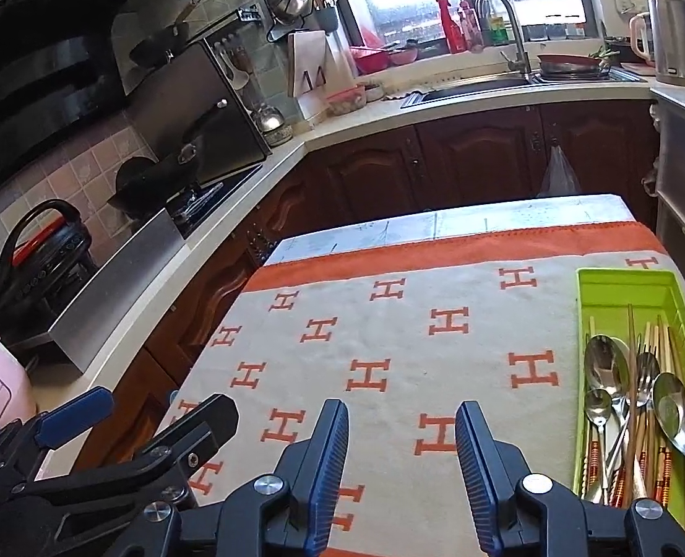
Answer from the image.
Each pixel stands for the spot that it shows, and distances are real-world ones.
distance from pixel x=644, y=61 to pixel x=448, y=27 is roughly 78.2 cm
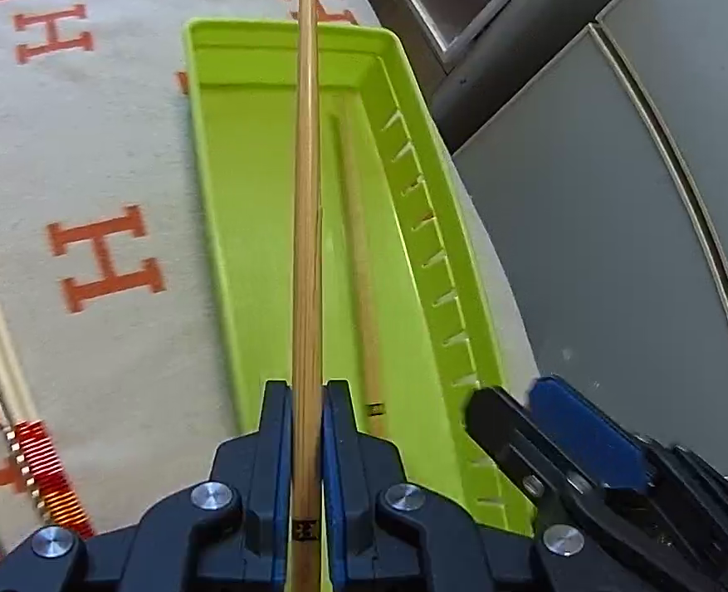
distance from pixel x=392, y=247 to pixel x=516, y=353 is roughly 9.8 cm
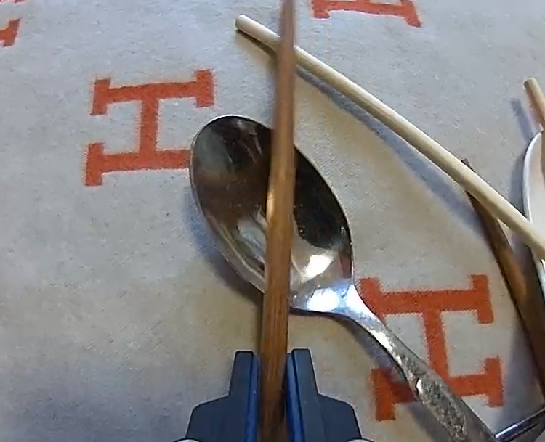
distance from pixel x=29, y=400 to pixel x=20, y=175 is roughly 7.8 cm
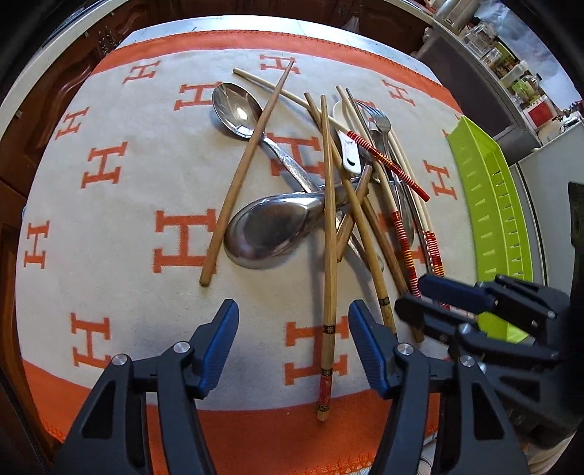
distance from pixel x=271, y=293 to pixel x=365, y=217 is roughly 9.7 cm
